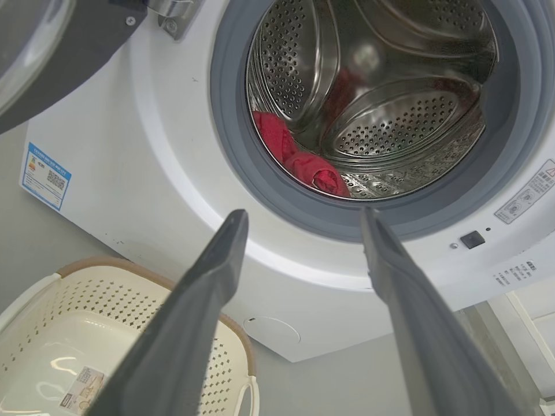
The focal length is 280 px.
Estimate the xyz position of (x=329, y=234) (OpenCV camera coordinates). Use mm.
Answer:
(73, 38, 392)

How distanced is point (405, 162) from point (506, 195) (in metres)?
0.413

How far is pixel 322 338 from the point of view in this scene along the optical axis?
0.528 metres

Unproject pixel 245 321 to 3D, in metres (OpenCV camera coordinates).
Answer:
(-0.061, 0.219, 0.563)

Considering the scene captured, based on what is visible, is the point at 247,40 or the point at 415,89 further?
the point at 415,89

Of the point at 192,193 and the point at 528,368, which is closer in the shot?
the point at 192,193

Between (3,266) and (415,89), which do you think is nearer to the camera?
(3,266)

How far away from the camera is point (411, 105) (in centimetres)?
62.6

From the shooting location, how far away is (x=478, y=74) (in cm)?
54.4

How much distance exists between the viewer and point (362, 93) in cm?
62.8

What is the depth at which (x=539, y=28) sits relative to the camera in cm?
19.8

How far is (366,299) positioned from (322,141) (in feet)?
1.430

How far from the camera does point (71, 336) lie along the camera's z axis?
0.450 metres

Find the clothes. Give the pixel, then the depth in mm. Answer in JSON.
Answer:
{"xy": [313, 167], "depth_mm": 469}

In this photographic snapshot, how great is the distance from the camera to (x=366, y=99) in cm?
63.3

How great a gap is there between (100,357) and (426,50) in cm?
79.9

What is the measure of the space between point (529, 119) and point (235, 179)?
1.093 ft

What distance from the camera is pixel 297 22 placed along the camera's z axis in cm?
59.3
